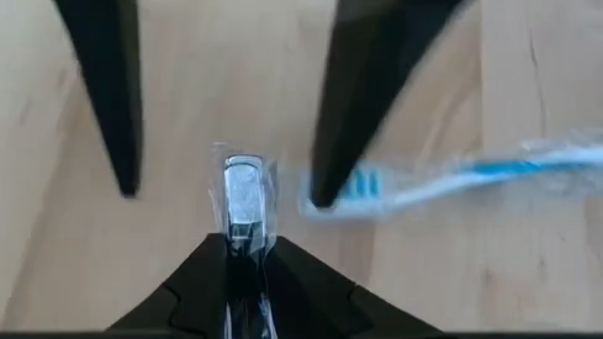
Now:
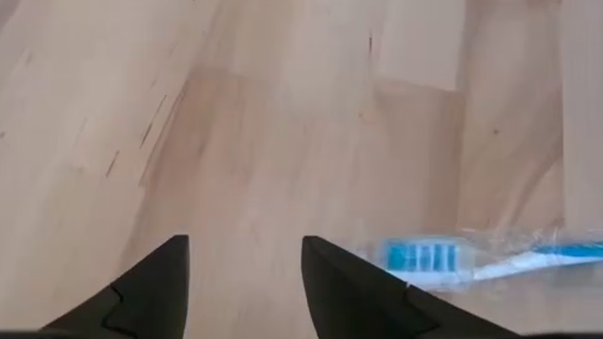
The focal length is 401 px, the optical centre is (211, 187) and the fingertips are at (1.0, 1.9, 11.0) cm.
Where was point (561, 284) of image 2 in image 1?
[476, 202]
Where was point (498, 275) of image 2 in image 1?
[419, 197]
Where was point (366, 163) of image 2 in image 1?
[292, 94]
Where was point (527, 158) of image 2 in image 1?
[448, 84]
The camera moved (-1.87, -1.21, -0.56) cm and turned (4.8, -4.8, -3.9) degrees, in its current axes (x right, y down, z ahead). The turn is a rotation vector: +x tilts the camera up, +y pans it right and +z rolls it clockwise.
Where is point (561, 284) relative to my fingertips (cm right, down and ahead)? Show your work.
Match in image 1: (476, 202)
Lens distortion: small
Without the rotation = (476, 202) rotated by (-4.8, 4.8, 3.9) degrees = (527, 258)
Shift in x = 527 - 561 = -34 px
Pixels from centre = 527 - 211 = 316 px
Depth = (focal length · move right - pixels from centre · move ahead) / shift = (401 · (-1.87) - 316 · (-0.56)) / (-34) = (-749.87 - (-176.96)) / (-34) = -572.91 / (-34) = 16.9 cm
Right of the camera ≈ 15.0 cm
Down from the camera ≈ 4.1 cm
Offset = (right, down, depth) - fingertips = (15.0, 4.1, 16.9) - (1.0, 1.9, 11.0) = (14.0, 2.2, 5.9) cm
Between the fingers? no
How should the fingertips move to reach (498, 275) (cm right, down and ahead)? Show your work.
Match in image 1: (419, 197)
Lens distortion: small
Without the rotation = (419, 197) rotated by (-4.8, 4.8, 3.9) degrees = (463, 248)
Shift in x = 463 - 498 = -35 px
Pixels from centre = 463 - 211 = 252 px
Depth = (focal length · move right - pixels from centre · move ahead) / shift = (401 · (-1.87) - 252 · (-0.56)) / (-35) = (-749.87 - (-141.12)) / (-35) = -608.75 / (-35) = 17.4 cm
Right of the camera ≈ 12.6 cm
Down from the camera ≈ 3.9 cm
Offset = (right, down, depth) - fingertips = (12.6, 3.9, 17.4) - (1.0, 1.9, 11.0) = (11.6, 2.0, 6.4) cm
Between the fingers? no
